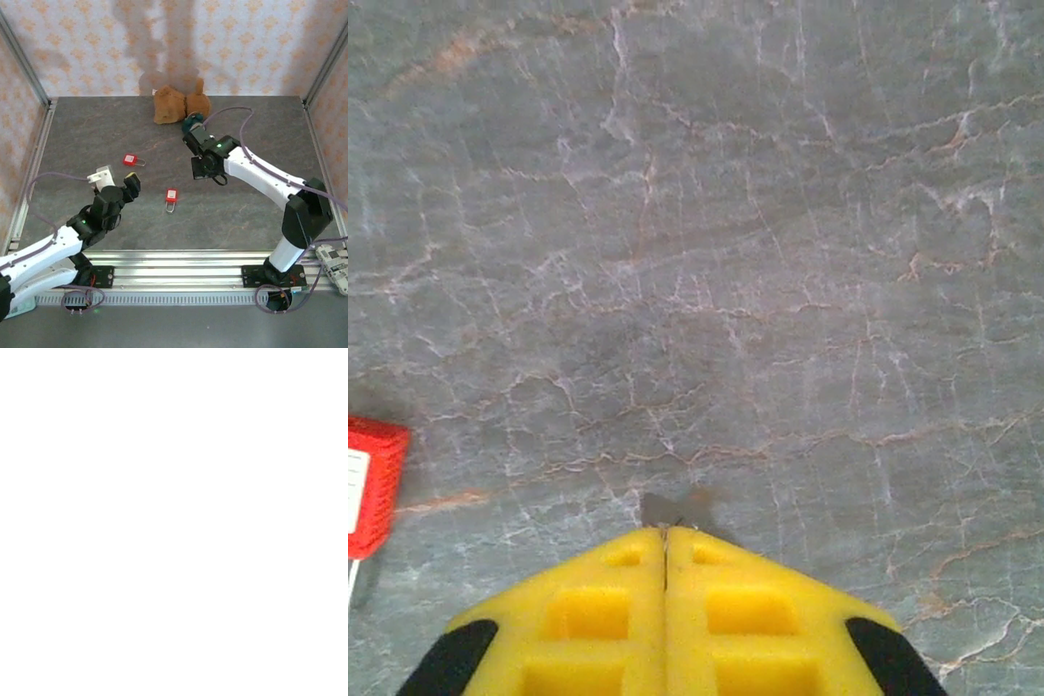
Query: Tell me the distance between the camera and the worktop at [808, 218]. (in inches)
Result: Roughly 8.7 in.
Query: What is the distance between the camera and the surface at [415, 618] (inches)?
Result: Roughly 8.5 in.
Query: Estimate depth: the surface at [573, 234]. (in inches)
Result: Roughly 8.4 in.
